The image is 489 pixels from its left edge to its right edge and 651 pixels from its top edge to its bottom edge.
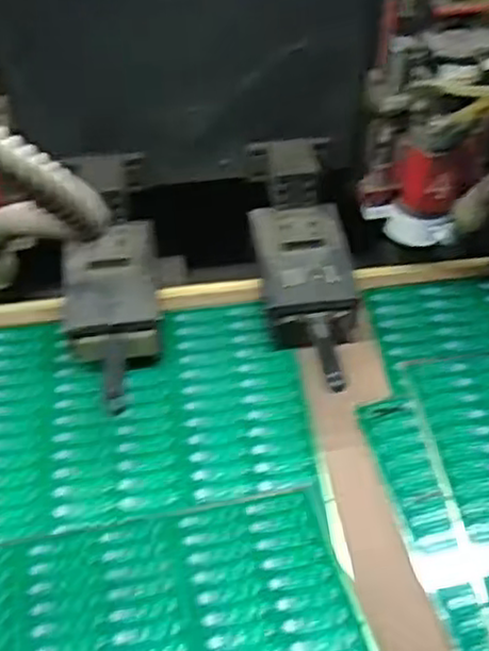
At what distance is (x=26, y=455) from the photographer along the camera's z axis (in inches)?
31.37

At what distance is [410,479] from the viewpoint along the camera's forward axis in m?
0.761

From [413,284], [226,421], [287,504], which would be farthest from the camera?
[413,284]

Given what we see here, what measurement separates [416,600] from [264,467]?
20.5cm

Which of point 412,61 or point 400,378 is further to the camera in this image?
point 400,378

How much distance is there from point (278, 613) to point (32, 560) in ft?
0.780

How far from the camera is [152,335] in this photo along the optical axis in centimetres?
83.7

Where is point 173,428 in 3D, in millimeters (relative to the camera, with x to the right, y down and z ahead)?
(-79, 115, 823)

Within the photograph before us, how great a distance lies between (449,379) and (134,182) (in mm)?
437

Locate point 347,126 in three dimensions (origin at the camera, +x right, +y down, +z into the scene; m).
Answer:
(0.125, -0.241, 0.917)

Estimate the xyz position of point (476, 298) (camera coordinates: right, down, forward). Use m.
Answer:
(0.292, -0.034, 0.935)

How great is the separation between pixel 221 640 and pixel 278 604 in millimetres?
62

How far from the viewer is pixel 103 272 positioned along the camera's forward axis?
2.786 ft

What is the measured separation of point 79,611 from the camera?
0.646 meters

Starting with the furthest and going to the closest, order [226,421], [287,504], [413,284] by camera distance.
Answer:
[413,284]
[226,421]
[287,504]

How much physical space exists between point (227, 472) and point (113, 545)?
0.144 meters

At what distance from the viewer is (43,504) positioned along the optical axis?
2.475 feet

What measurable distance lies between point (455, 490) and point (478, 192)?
0.333 m

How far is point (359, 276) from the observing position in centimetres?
96.1

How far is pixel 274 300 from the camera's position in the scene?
870 millimetres

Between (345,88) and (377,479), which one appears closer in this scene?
(377,479)

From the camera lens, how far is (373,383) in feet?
2.780

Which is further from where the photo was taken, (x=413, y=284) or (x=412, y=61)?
(x=413, y=284)
